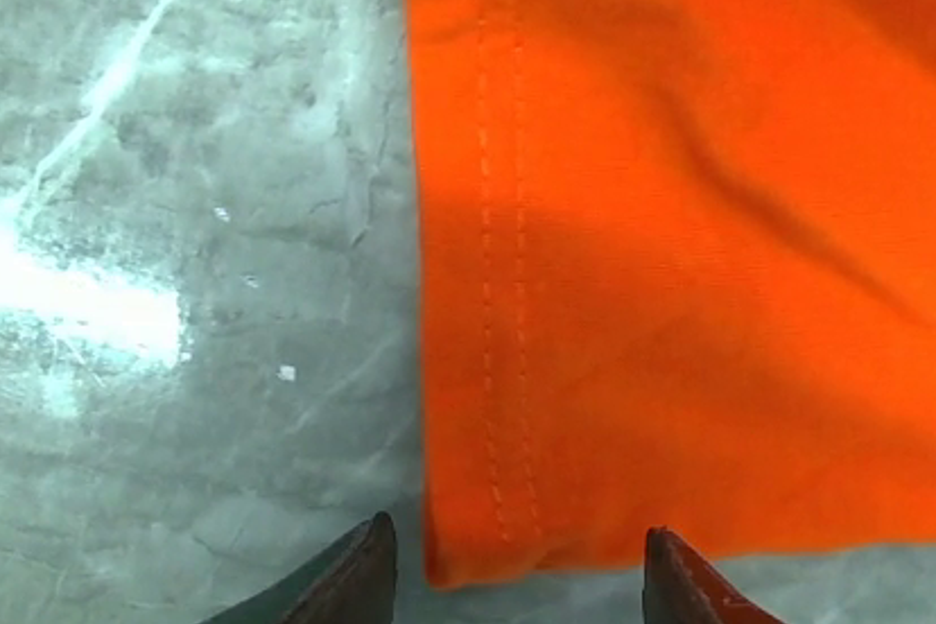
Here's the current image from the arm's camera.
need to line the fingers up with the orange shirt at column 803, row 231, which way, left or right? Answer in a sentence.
The side of the gripper that the orange shirt at column 803, row 231 is on is the right.
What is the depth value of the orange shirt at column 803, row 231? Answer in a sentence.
From the look of it, the orange shirt at column 803, row 231 is 15.3 cm from the camera.
